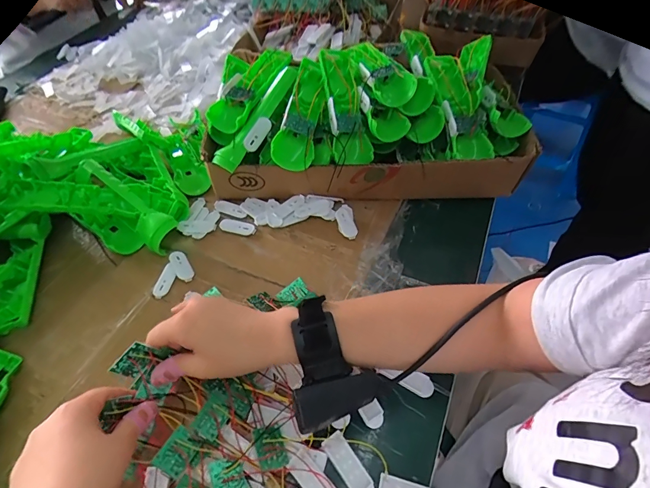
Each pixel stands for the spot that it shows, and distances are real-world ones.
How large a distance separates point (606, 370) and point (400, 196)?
0.319 metres

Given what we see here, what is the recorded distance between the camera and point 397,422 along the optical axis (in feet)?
1.190

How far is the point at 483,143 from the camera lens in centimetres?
49.3

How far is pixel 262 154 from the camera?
0.509m

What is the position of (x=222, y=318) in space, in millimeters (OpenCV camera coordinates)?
(-85, 62, 318)

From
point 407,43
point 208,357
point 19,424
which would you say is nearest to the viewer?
point 208,357

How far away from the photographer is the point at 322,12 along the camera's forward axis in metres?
0.712

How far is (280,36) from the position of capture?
0.724 m

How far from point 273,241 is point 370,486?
11.18 inches

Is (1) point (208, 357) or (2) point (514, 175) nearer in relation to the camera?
(1) point (208, 357)

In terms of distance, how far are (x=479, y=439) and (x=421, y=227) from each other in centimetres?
25.9

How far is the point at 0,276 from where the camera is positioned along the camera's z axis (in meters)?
0.440

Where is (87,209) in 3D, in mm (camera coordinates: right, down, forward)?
(-293, -42, 474)

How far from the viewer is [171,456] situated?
31.7 centimetres

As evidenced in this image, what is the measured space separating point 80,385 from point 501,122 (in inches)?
22.43

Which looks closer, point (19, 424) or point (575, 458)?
point (575, 458)

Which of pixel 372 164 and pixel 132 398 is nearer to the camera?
pixel 132 398

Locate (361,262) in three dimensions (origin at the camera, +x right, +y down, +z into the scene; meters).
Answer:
(0.044, 0.022, 0.463)

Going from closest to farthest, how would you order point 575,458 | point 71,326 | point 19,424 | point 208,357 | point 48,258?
point 575,458 < point 208,357 < point 19,424 < point 71,326 < point 48,258

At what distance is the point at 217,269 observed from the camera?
47.1cm

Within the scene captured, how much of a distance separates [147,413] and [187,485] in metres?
0.066

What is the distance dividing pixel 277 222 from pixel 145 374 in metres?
0.238

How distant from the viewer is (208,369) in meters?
0.315
